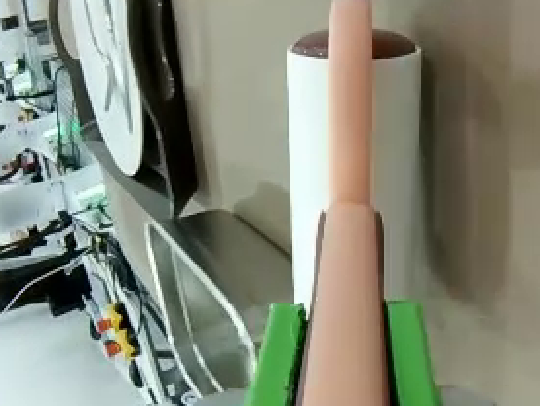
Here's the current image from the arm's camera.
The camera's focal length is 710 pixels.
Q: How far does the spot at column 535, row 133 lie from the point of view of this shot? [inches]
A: 7.8 inches
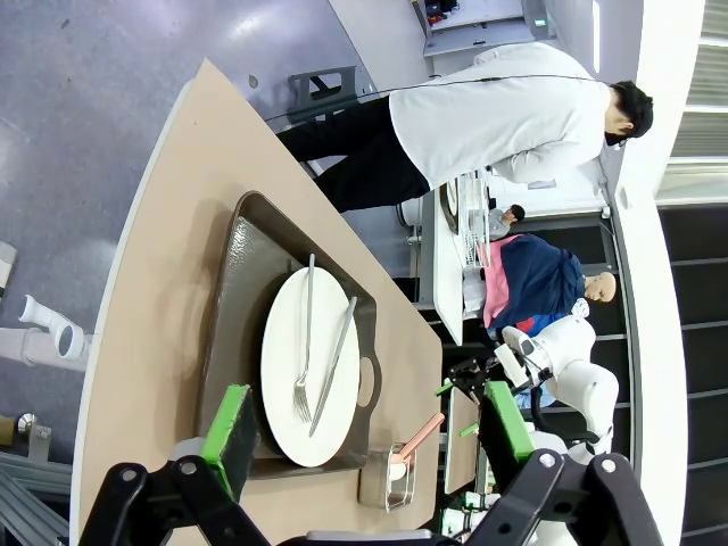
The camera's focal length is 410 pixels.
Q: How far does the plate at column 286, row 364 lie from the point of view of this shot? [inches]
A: 18.4 inches
